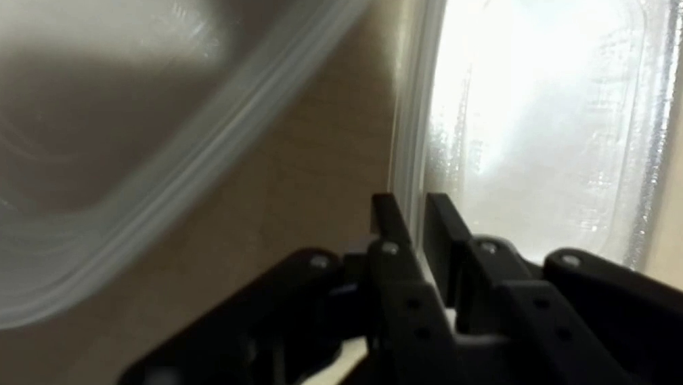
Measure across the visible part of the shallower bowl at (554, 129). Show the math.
Real size ≈ 12.5 cm
Edge pixels: (413, 65), (676, 106)
Size in the image = √((676 - 413)² + (106 - 65)²) = 266 px
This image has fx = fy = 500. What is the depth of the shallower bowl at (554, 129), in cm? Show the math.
Distance from the camera = focal length · real size / size in the image = 500 · 12.5 / 266 = 23.5 cm
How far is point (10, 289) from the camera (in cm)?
20.5
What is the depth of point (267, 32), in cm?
21.1
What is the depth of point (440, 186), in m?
0.227
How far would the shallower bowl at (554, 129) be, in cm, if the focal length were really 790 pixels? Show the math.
Distance from the camera = focal length · real size / size in the image = 790 · 12.5 / 266 = 37.1 cm
